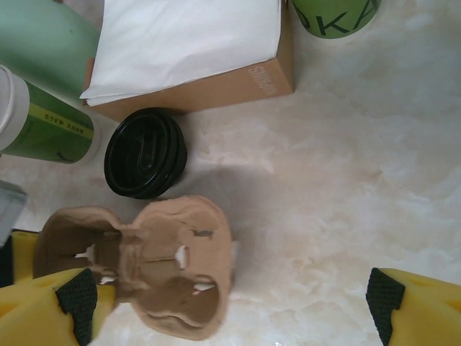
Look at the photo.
If the robot turned its wrist camera as little as possible so that the lid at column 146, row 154 just slipped out of view, would it turn right or left?
A: left B: right
Answer:
B
If a tag for the gripper must sit beside it facing the lid, should it go on the gripper's left or right side?
A: left B: right
Answer:
A
